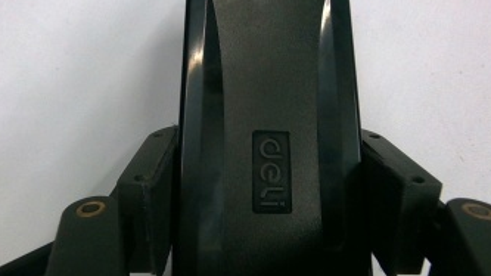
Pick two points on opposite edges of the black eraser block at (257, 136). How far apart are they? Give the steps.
Physical span ≈ 4.4 cm
Edges: (180, 136), (359, 136)
Span in the image = 359 - 180 = 179 px
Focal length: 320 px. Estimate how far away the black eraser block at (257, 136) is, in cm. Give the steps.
Distance = focal length · physical span / span in the image = 320 · 4.4 / 179 = 7.9 cm
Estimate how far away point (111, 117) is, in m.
0.124
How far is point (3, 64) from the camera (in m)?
0.130
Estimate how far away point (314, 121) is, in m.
0.080
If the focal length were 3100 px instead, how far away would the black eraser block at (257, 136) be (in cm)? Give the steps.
Distance = focal length · physical span / span in the image = 3100 · 4.4 / 179 = 76.2 cm
